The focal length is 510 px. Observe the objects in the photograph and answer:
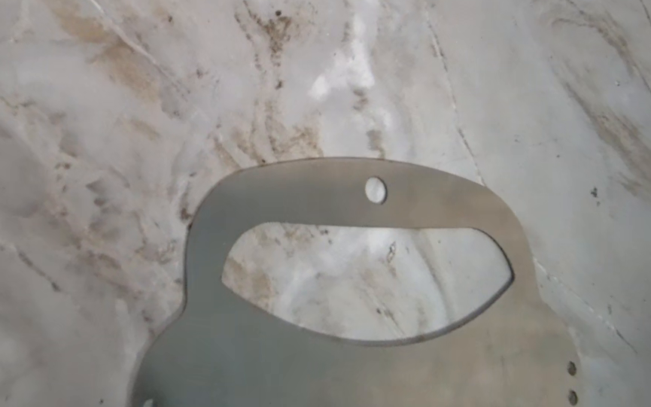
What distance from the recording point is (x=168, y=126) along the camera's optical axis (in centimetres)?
12.8

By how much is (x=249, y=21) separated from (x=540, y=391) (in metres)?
0.143

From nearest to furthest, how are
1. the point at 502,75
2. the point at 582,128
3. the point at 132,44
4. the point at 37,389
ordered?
1. the point at 37,389
2. the point at 132,44
3. the point at 502,75
4. the point at 582,128

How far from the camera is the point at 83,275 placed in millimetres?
110

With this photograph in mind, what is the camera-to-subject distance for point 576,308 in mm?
209

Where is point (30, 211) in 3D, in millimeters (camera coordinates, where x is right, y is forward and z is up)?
(-68, 105, -2)

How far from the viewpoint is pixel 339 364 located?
14.9 centimetres

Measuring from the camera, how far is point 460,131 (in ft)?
0.625

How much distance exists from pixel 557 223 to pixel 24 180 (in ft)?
0.594

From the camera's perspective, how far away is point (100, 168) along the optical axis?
4.55 inches

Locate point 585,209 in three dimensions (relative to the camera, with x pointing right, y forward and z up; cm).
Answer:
(8.9, 22.1, -0.1)

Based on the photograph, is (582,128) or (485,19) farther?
(582,128)

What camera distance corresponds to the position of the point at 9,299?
10.0 centimetres

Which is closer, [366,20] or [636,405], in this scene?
[366,20]

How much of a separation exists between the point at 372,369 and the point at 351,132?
6.4cm

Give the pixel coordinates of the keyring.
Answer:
(326, 390)

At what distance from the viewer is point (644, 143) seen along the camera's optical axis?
24.9cm
